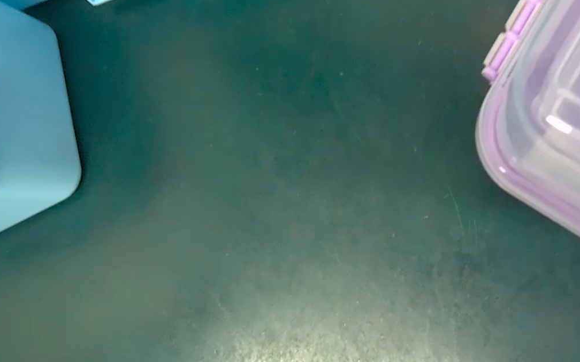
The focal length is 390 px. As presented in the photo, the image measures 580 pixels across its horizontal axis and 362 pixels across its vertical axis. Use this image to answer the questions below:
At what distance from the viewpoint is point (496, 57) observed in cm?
20.0

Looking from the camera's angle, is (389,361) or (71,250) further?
(71,250)

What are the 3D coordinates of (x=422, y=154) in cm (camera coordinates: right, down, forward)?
(8.0, -1.5, 22.1)

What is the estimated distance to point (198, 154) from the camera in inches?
11.46

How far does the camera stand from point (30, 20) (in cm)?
32.3

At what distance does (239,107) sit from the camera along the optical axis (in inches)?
11.04

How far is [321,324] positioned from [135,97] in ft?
0.704

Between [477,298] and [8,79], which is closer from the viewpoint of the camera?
[477,298]

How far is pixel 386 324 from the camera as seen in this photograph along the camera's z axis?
0.719 ft

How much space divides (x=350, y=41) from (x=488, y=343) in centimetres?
18.8

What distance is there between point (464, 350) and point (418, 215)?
0.240ft

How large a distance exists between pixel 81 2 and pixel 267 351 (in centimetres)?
30.6

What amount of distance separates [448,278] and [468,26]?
140 mm

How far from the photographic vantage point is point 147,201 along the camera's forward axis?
0.305 m

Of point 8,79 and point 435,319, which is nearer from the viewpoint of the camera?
point 435,319

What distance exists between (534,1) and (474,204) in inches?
4.18

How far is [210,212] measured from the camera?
0.921 ft

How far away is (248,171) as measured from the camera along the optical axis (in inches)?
10.69

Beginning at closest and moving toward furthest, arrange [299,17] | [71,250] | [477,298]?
[477,298], [299,17], [71,250]

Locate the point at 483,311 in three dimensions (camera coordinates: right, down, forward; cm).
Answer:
(10.6, 6.6, 19.7)

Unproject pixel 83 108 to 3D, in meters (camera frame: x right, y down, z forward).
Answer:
(-0.162, -0.054, 0.342)

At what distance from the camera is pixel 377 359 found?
8.64 inches

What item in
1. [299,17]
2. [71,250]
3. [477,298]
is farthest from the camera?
[71,250]
